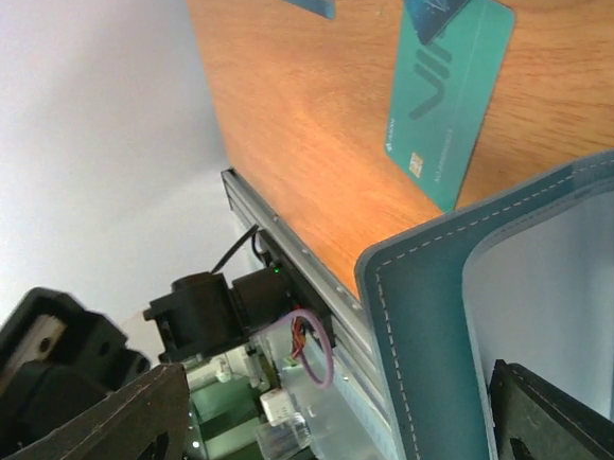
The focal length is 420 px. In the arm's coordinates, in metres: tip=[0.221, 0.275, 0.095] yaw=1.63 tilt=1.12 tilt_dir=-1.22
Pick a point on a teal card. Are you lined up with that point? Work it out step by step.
Teal card: at (443, 78)
Where the gripper would land if lowered vertically: (595, 264)
Error right in the picture ≈ -0.077 m
Error up in the picture ≈ 0.031 m
Picture right, in the arm's axes = (cos(yaw), sin(yaw)) = (cos(1.63), sin(1.63)) = (-0.059, 0.998)
Picture up, in the arm's axes = (-sin(yaw), cos(yaw)) = (-0.998, -0.059)
Move = error right · picture right + error up · picture up = -0.077 · (-0.059, 0.998) + 0.031 · (-0.998, -0.059) = (-0.026, -0.079) m
New position = tip + move = (0.221, 0.275) + (-0.026, -0.079) = (0.195, 0.196) m
Length of the move = √((-0.026)² + (-0.079)²) = 0.083 m
Lined up (within 0.02 m)? 0.083 ≥ 0.02, so no
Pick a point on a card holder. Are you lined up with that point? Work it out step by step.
Card holder: at (516, 277)
Where the gripper would land if lowered vertically: (595, 264)
Error right in the picture ≈ 0.006 m (measured parallel to the ground, though from here the point appears left of the landing spot)
Error up in the picture ≈ 0.022 m (measured parallel to the ground, though from here the point appears below the landing spot)
Picture right, in the arm's axes = (cos(yaw), sin(yaw)) = (cos(1.63), sin(1.63)) = (-0.059, 0.998)
Picture up, in the arm's axes = (-sin(yaw), cos(yaw)) = (-0.998, -0.059)
Move = error right · picture right + error up · picture up = 0.006 · (-0.059, 0.998) + 0.022 · (-0.998, -0.059) = (-0.022, 0.005) m
New position = tip + move = (0.221, 0.275) + (-0.022, 0.005) = (0.199, 0.280) m
Length of the move = √((-0.022)² + 0.005²) = 0.023 m
Lined up (within 0.02 m)? 0.023 ≥ 0.02, so no
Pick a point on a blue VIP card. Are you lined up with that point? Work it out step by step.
Blue VIP card: at (432, 6)
Where the gripper would land if lowered vertically: (595, 264)
Error right in the picture ≈ -0.087 m
Error up in the picture ≈ 0.053 m
Picture right, in the arm's axes = (cos(yaw), sin(yaw)) = (cos(1.63), sin(1.63)) = (-0.059, 0.998)
Picture up, in the arm's axes = (-sin(yaw), cos(yaw)) = (-0.998, -0.059)
Move = error right · picture right + error up · picture up = -0.087 · (-0.059, 0.998) + 0.053 · (-0.998, -0.059) = (-0.048, -0.090) m
New position = tip + move = (0.221, 0.275) + (-0.048, -0.090) = (0.173, 0.185) m
Length of the move = √((-0.048)² + (-0.090)²) = 0.102 m
Lined up (within 0.02 m)? 0.102 ≥ 0.02, so no
